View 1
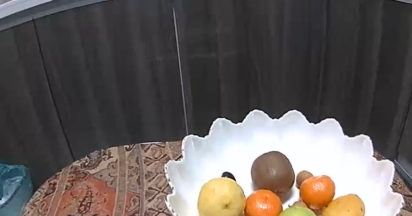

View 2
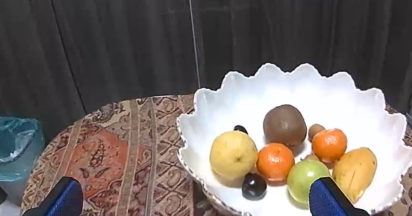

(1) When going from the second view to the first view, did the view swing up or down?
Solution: Up.
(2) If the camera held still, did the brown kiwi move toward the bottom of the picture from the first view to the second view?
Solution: No.
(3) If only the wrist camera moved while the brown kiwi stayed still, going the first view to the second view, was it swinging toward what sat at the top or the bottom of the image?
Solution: The bottom.
